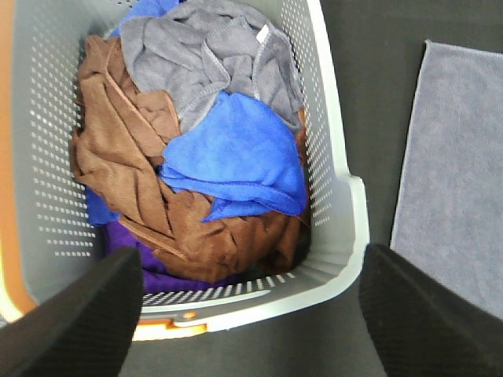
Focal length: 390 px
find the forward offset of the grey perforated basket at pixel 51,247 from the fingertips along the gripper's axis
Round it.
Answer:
Something like 19 centimeters.
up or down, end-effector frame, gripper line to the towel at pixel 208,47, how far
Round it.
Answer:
Move 5 centimeters up.
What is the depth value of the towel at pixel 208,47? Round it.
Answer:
That's 44 centimeters.
